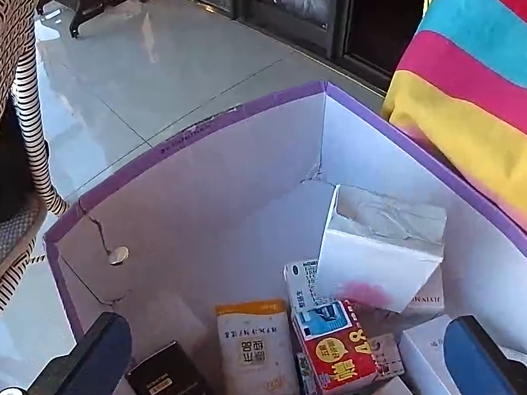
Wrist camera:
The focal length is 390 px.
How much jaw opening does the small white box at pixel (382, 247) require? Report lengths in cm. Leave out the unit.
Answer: 7
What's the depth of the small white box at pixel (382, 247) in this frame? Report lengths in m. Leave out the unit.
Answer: 0.20
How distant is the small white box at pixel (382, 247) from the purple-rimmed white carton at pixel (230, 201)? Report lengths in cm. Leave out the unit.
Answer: 16
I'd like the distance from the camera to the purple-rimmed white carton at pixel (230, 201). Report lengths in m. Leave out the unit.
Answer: 0.32
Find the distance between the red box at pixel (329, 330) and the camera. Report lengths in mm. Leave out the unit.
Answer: 241
